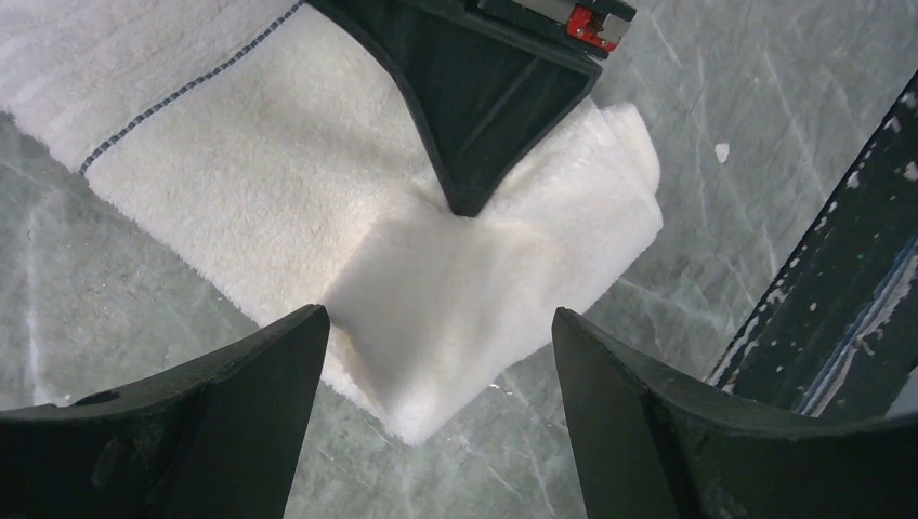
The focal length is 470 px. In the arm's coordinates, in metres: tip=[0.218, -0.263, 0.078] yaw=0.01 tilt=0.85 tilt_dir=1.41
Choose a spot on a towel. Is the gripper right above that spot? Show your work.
Towel: pixel (218, 107)
Going straight down, the gripper lands at: (424, 300)
Offset right in the image ~ -0.077 m
Offset up in the image ~ 0.074 m
Image right, in the arm's axes = (cos(yaw), sin(yaw)) = (cos(0.01), sin(0.01)) = (1.000, 0.010)
Image up, in the arm's axes = (-sin(yaw), cos(yaw)) = (-0.010, 1.000)
Move = offset right * image right + offset up * image up = -0.077 * (1.000, 0.010) + 0.074 * (-0.010, 1.000) = (-0.078, 0.073) m
New position = tip + move = (0.218, -0.263) + (-0.078, 0.073) = (0.140, -0.190) m
Distance to move = sqrt((-0.078)**2 + 0.073**2) = 0.107 m
Lined up (within 0.02 m)? 0.107 >= 0.02, so no
